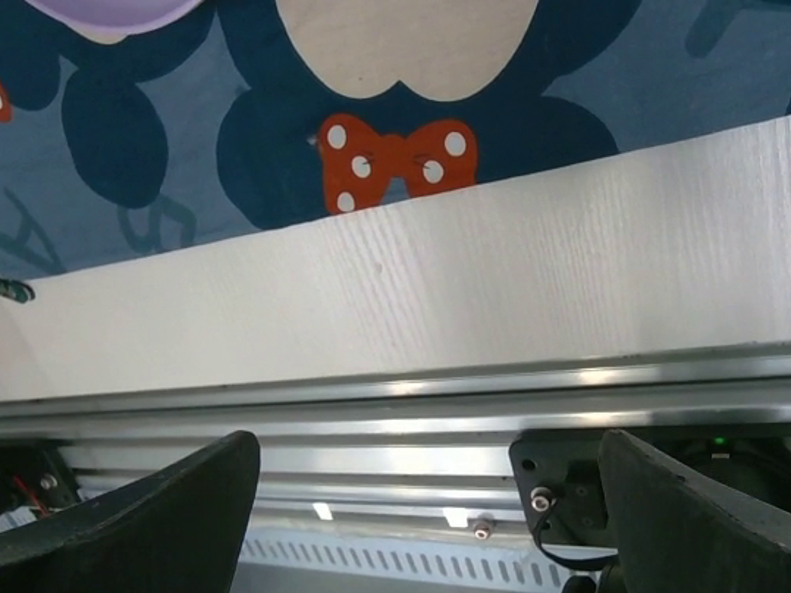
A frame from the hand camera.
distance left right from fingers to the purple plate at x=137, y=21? 12.3 cm to the left
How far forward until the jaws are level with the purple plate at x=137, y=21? 18.1 cm
